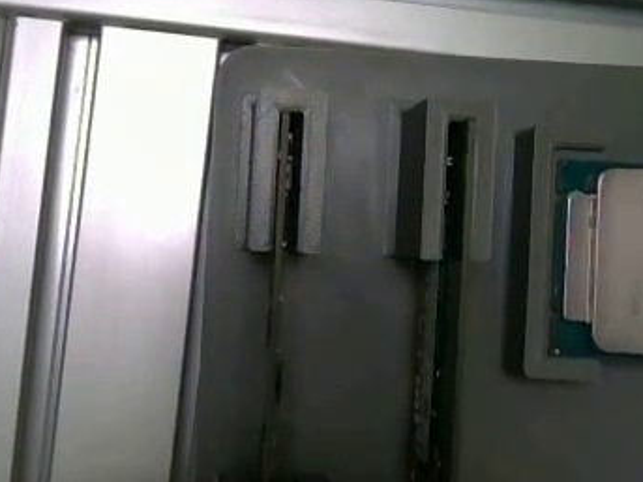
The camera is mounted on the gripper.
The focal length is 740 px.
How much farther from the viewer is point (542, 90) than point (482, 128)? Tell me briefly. Estimated 0.025 m.
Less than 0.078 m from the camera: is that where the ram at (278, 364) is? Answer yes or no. No
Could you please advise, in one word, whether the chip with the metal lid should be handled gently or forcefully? Gently
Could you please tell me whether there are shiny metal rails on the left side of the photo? Yes, there are.
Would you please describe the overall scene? A dark grey fixture with raised holders sits beside shiny silver metal rails. Two narrow upright holders have thin slots running down from them, and a square-edged holder on the right carries a teal circuit board with a metal lid. The right-hand item is cut off by the edge of the photo.
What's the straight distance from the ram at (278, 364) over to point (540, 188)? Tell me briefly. Estimated: 0.073 m.
